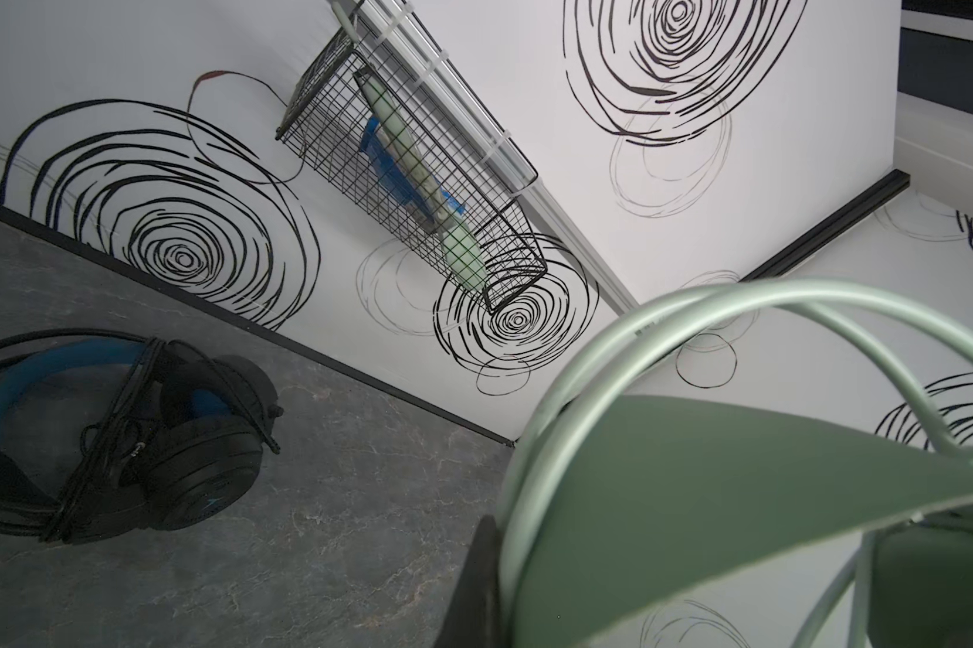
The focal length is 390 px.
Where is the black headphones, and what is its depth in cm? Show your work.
Location: (165, 471)
Endpoints: (117, 331), (117, 534)
Span in pixels = 534 - 331 = 203 px
True span: about 17.4 cm
Depth = focal length * true span / span in pixels = 390 * 17.4 / 203 = 33.4 cm
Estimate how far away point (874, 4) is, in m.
0.528
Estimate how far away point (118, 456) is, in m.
0.308
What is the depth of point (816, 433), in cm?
7.7
